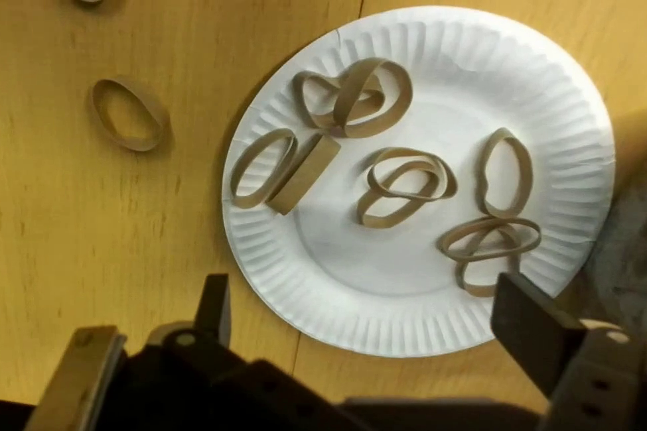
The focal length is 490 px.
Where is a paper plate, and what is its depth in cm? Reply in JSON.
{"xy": [376, 265], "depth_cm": 33.1}
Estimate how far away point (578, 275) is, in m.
0.313
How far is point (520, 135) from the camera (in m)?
0.275
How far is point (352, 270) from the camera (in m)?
0.335
